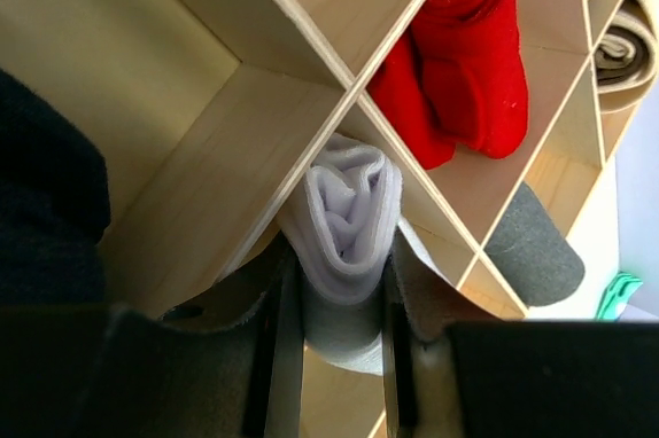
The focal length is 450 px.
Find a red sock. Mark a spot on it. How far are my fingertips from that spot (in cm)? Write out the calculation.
Where the fingertips would meet: pixel (347, 228), depth: about 14.9 cm
Red sock: pixel (465, 25), depth: about 14.1 cm
Ahead = object depth - fingertip depth = 14.1 - 14.9 = -0.8 cm
Right of the fingertips: about 3.7 cm
Down from the fingertips: about -6.5 cm
Total distance = sqrt(ahead^2 + right^2 + down^2) = sqrt((-0.8)^2 + 3.7^2 + (-6.5)^2) = 7.5 cm
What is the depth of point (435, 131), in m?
0.190
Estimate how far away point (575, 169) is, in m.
0.293
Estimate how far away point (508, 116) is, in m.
0.177
